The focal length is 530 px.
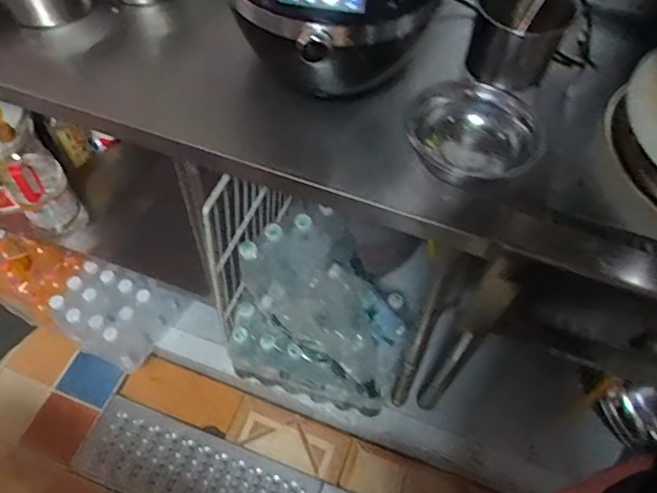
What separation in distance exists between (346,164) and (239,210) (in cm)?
38.9

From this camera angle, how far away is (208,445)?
4.438 ft

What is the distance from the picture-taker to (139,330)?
50.82 inches

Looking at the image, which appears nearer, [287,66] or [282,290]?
[287,66]

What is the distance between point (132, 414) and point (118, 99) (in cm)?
85.3

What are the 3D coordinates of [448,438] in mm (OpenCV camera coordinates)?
(289, 463, 1291)

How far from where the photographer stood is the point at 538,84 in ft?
2.569

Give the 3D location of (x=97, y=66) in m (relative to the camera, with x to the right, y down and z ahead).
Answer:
(-0.368, -0.287, 0.854)

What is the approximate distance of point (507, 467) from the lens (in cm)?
126.7

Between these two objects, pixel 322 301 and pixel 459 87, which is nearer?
pixel 459 87

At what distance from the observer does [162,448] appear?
4.401ft

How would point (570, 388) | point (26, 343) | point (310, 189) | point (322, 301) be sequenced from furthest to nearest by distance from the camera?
point (26, 343), point (570, 388), point (322, 301), point (310, 189)

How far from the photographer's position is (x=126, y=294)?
1249mm

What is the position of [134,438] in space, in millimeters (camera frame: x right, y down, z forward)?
(-489, 483, 1348)

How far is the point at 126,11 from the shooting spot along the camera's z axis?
83.6cm

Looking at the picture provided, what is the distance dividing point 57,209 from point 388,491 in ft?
3.369

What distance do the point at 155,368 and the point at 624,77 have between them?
1.251 m

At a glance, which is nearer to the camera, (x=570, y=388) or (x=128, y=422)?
(x=570, y=388)

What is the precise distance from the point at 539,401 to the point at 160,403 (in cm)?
93.2

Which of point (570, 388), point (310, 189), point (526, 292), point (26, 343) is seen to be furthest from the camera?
point (26, 343)

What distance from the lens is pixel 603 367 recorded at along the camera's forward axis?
787 mm

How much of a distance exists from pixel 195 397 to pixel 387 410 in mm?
504

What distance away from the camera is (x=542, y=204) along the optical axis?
2.258ft
